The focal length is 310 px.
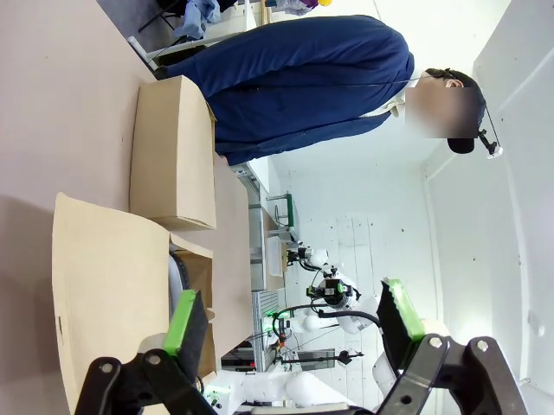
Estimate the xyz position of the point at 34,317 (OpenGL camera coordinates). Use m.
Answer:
(-0.258, -0.112, -0.248)

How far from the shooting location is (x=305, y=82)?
29.31 inches

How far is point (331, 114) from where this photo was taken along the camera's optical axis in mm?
809

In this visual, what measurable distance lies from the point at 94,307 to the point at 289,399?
0.87 meters

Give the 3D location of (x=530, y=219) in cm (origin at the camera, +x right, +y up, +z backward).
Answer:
(218.0, -6.1, -207.6)

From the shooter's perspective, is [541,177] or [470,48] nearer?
[541,177]

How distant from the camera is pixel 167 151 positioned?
0.46 m

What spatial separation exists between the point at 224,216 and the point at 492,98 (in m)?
2.95

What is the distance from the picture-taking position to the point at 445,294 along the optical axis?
3.62 m

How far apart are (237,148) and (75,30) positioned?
633 mm

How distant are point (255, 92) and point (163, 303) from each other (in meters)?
0.59

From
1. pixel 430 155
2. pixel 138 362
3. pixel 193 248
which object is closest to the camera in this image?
pixel 138 362

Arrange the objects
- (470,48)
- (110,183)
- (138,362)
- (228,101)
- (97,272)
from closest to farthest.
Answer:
(138,362), (97,272), (110,183), (228,101), (470,48)

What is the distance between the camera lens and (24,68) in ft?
0.79

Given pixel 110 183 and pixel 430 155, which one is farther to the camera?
pixel 430 155

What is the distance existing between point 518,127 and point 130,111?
2.96 metres

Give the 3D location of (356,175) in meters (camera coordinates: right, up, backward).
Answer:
(1.067, 0.499, -4.118)

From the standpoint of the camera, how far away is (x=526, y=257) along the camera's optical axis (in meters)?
2.11

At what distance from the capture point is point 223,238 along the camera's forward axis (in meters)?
0.93

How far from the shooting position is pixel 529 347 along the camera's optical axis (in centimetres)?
191.9

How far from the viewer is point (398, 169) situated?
4093mm

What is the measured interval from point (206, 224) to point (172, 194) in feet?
0.42
